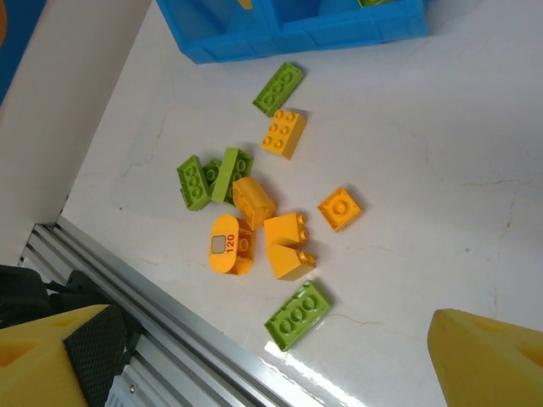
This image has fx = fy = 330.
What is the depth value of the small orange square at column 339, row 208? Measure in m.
That's 0.315 meters.
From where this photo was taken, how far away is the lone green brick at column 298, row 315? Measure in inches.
Approximately 12.3 inches.
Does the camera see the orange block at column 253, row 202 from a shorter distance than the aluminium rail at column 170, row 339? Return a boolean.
true
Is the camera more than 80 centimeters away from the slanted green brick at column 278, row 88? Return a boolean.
false
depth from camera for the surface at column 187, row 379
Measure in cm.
I'd estimate 37.2 centimeters.
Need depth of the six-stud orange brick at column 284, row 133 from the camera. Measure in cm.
Around 35.5 centimeters.
